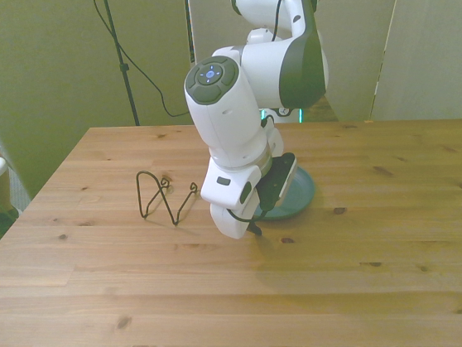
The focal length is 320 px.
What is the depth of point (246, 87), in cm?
39.7
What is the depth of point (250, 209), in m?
0.53
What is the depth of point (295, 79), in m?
0.42
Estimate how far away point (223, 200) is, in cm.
45.7
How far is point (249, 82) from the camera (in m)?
0.45
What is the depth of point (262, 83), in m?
0.44
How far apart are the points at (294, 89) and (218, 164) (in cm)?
14.9
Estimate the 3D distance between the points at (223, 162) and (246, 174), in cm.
3.6
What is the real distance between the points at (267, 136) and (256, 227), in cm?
16.8
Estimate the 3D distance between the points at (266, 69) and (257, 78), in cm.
1.7
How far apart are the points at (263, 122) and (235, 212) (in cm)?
16.2
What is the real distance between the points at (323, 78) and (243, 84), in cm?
11.4
